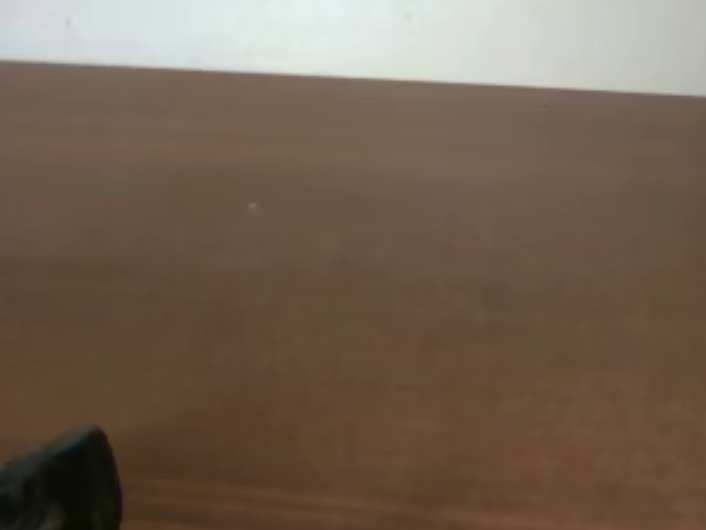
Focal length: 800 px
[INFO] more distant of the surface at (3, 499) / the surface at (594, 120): the surface at (594, 120)
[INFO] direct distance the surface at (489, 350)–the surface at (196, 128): 29.7 centimeters
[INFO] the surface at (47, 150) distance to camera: 55.1 centimeters
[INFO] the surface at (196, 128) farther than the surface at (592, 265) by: 15.8 centimeters
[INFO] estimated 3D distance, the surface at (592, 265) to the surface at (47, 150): 35.6 centimeters
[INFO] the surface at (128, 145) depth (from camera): 55.2 centimeters
